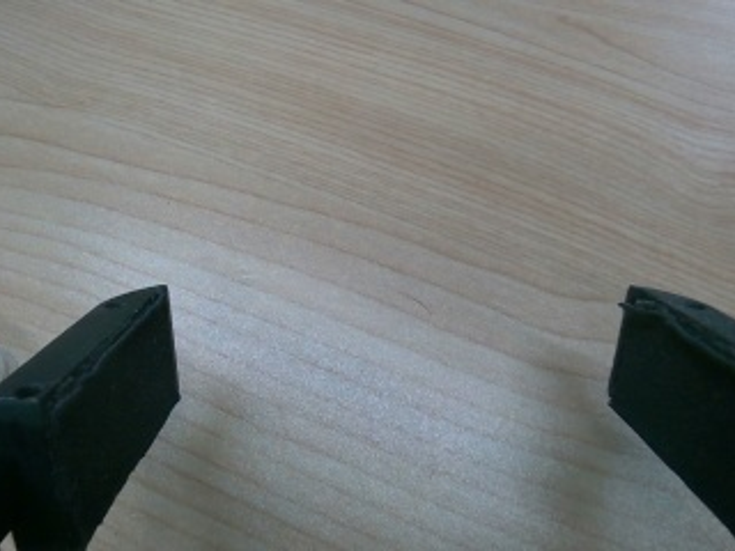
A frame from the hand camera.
- distant one of pixel (288, 320), pixel (653, 109): pixel (653, 109)
- pixel (616, 272) z distance from camera (centimetres): 12
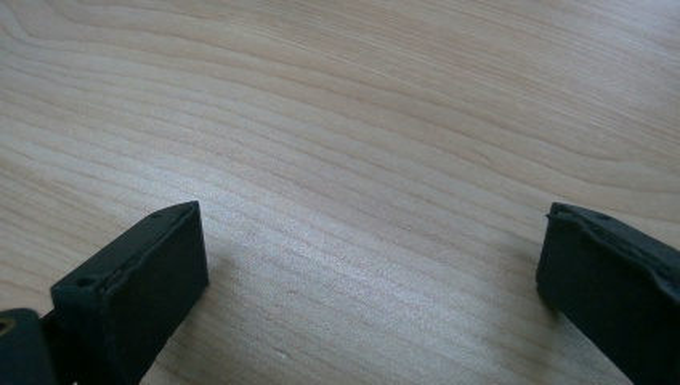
- distant one of pixel (202, 143), pixel (157, 47): pixel (157, 47)
- pixel (592, 193) z distance from camera (centimetres): 11
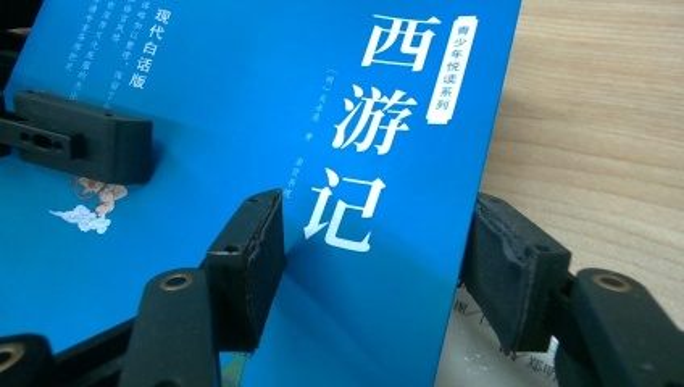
- distant one of pixel (654, 245), pixel (333, 357): pixel (654, 245)
- pixel (496, 249) z distance from camera (centimetres): 8
